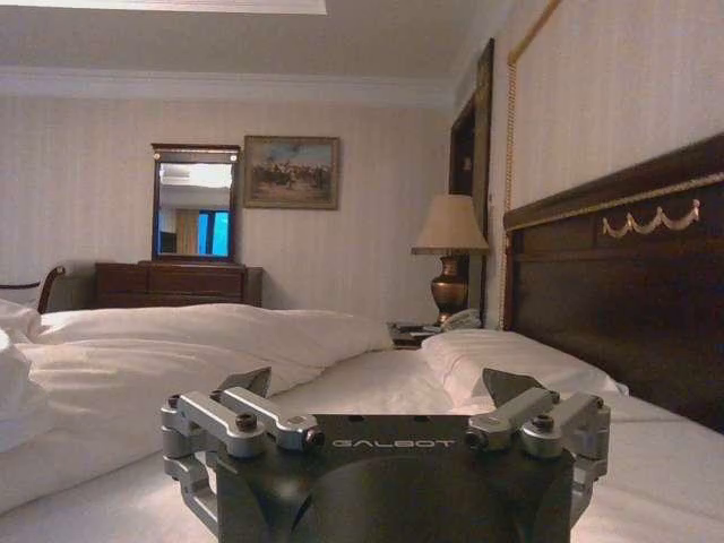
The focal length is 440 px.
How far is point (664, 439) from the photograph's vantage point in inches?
25.97

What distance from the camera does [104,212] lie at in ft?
12.358

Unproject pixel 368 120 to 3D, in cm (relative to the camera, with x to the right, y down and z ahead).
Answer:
(9.7, -130.7, 375.2)

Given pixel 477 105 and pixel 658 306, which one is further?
pixel 477 105

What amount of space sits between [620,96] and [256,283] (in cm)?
287.5

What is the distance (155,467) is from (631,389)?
1060 mm

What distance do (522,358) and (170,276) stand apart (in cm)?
276.6

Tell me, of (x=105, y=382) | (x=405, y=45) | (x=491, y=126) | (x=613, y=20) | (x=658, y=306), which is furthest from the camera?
(x=405, y=45)

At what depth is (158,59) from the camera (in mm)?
3471

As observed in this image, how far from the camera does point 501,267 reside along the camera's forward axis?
7.239 ft

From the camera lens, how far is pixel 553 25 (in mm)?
1717

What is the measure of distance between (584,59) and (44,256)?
4180mm

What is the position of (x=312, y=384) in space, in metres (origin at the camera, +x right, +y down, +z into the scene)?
(-0.130, 0.324, 1.309)

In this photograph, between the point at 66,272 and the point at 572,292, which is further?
the point at 66,272

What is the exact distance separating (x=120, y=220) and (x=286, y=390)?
3.225 metres

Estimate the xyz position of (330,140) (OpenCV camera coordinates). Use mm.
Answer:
(-220, -1134, 3752)

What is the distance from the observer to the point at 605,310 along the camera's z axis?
1199mm

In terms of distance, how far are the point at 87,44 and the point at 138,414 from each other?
3.546 metres

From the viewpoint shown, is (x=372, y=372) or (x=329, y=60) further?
(x=329, y=60)

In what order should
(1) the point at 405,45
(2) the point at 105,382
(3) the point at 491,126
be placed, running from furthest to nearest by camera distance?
1. (1) the point at 405,45
2. (3) the point at 491,126
3. (2) the point at 105,382

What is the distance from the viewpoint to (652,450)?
0.616 m

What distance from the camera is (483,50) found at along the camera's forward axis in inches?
105.19

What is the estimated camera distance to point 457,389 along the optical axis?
1.162m
